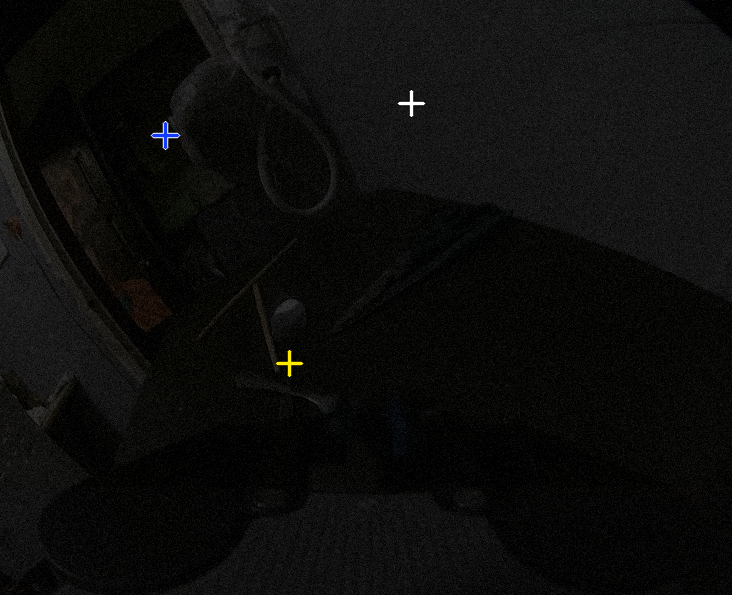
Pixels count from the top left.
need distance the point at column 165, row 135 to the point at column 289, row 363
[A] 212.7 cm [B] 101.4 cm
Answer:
A
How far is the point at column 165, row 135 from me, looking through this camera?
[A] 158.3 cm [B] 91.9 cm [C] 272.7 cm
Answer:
A
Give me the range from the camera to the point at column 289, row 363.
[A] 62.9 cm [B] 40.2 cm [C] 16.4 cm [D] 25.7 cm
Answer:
D
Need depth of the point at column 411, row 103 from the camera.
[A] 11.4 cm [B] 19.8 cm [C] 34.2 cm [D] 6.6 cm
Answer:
C
